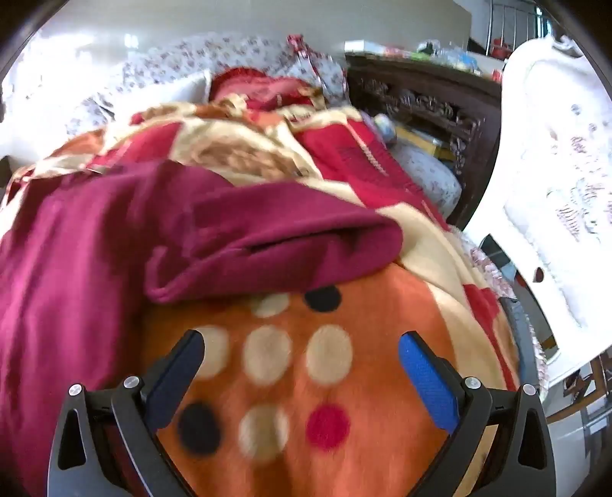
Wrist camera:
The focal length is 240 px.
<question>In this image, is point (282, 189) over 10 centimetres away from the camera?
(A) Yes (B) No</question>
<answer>(A)</answer>
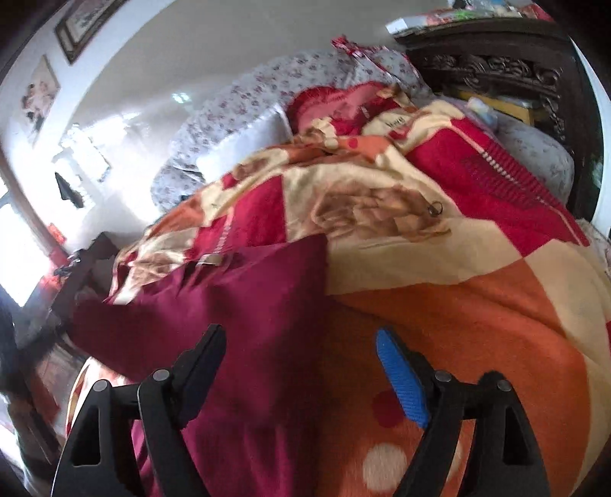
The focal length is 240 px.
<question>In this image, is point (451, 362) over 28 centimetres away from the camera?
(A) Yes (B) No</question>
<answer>(B)</answer>
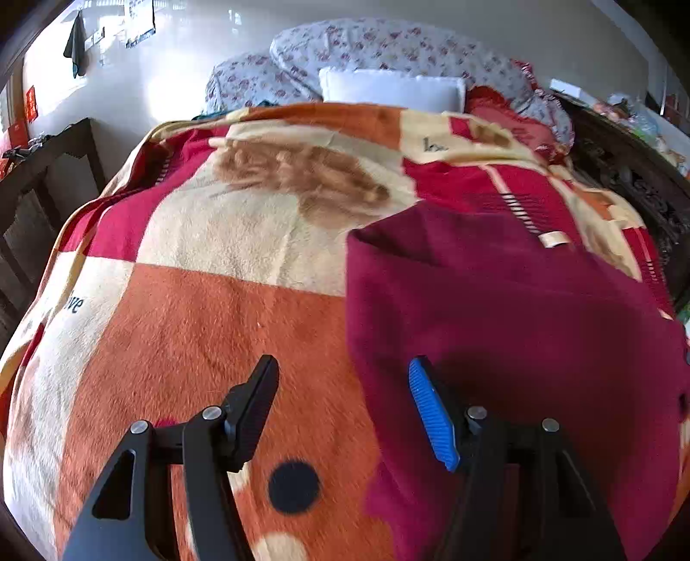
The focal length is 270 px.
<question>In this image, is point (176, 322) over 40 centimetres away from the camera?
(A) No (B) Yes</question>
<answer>(A)</answer>
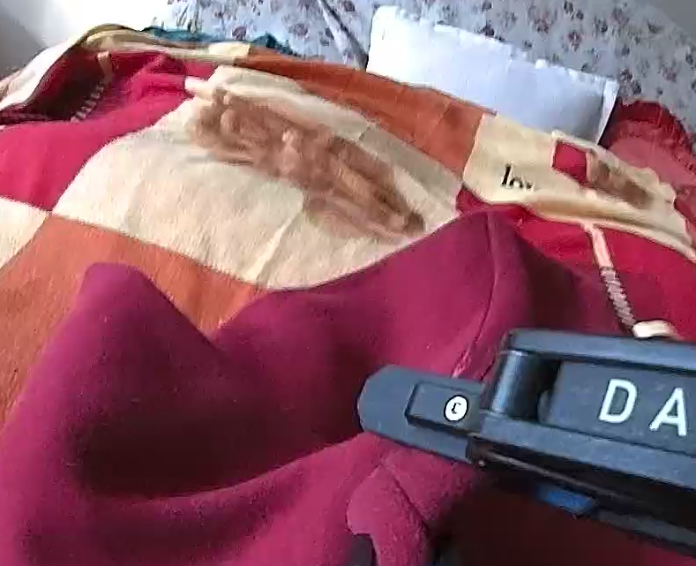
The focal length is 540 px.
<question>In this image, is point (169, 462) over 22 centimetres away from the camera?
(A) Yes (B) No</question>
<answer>(B)</answer>
